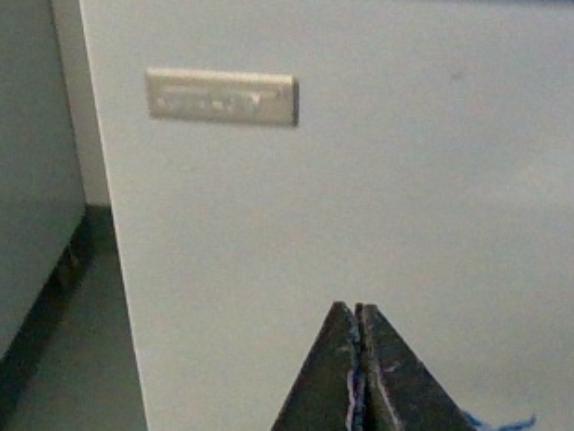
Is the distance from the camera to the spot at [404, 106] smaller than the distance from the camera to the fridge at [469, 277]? yes
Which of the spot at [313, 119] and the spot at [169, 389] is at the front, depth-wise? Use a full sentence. In the depth comparison of the spot at [313, 119] and the spot at [169, 389], the closer one is the spot at [313, 119].
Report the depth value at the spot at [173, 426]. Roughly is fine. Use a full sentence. Judging by eye, the spot at [173, 426] is 495 mm from the camera.
